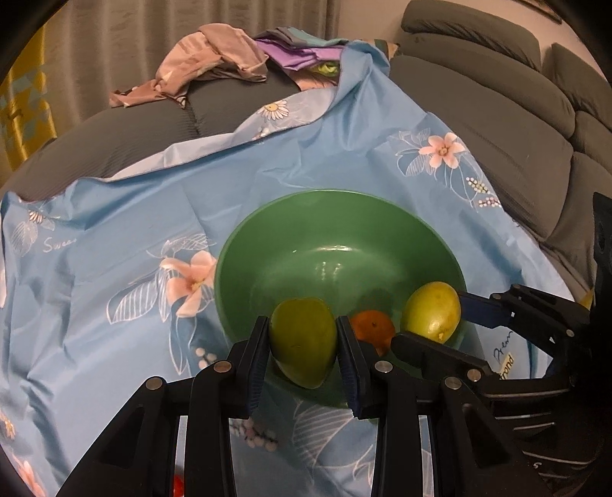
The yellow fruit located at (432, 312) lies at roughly 4.2 inches from the camera.
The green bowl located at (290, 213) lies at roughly 9.4 inches from the camera.
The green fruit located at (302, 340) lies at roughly 3.8 inches from the camera.
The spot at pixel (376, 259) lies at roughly 10.5 inches from the camera.
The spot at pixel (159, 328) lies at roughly 8.3 inches from the camera.
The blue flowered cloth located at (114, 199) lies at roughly 13.3 inches from the camera.
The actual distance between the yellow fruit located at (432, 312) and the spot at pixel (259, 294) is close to 6.4 inches.
